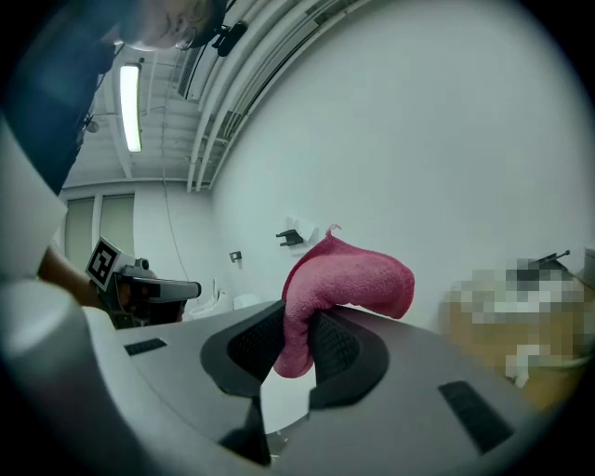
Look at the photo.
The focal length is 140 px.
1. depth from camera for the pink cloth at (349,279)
8.7 centimetres.
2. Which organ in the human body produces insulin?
The pancreas
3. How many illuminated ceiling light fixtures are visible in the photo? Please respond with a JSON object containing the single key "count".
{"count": 1}
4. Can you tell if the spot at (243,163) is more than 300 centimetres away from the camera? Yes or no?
No.
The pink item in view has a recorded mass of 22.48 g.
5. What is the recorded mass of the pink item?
The recorded mass of the pink item is 22.48 g.
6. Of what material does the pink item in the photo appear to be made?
It appears to be made of a soft, fuzzy fabric.
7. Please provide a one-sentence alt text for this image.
A pink cloth is gripped between two black jaws in a white-walled room with exposed ceiling pipes.
